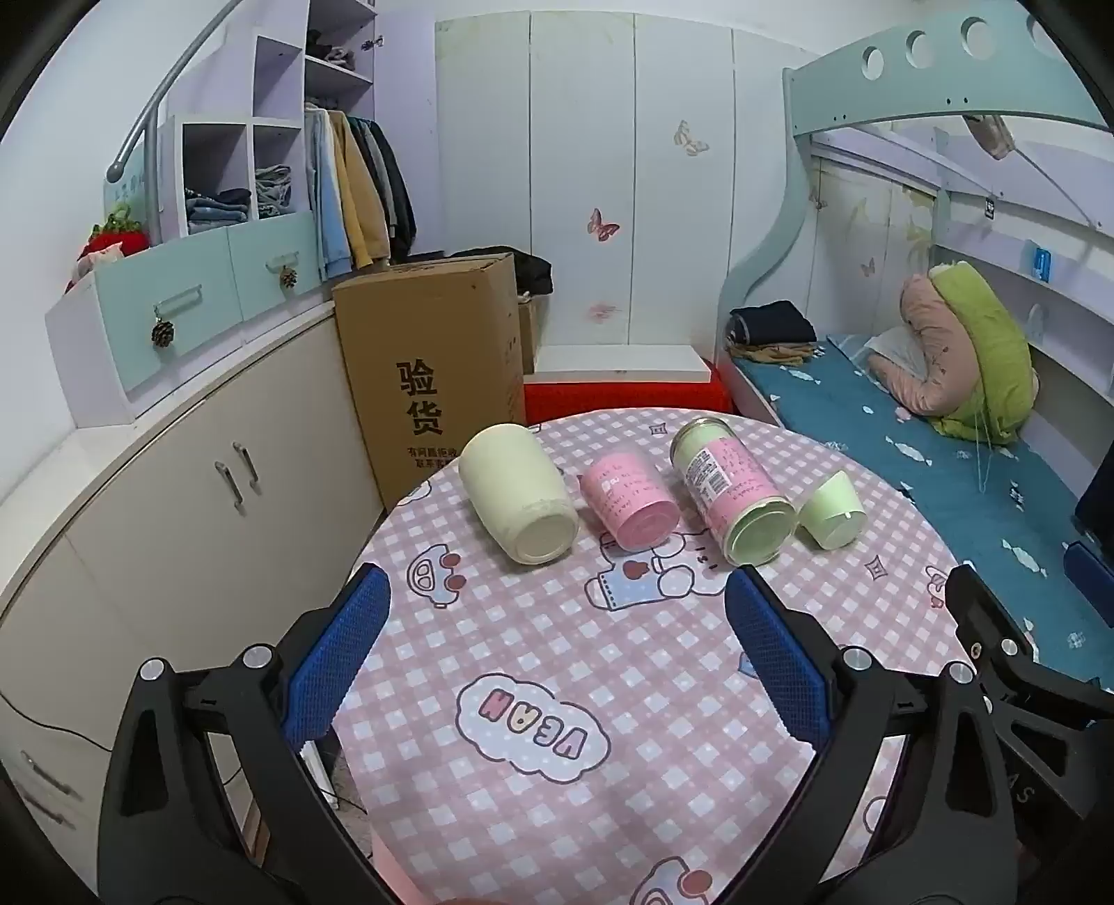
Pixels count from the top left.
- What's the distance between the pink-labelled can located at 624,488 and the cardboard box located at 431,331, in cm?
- Looks like 83.5 centimetres.
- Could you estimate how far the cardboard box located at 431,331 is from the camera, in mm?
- About 1008 millimetres from the camera.
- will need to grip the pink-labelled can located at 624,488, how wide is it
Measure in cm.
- Around 5.9 centimetres across.
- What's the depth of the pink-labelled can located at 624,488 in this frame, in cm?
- 33.0 centimetres or so.
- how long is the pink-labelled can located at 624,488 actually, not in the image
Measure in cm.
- I'd guess 8.8 centimetres.
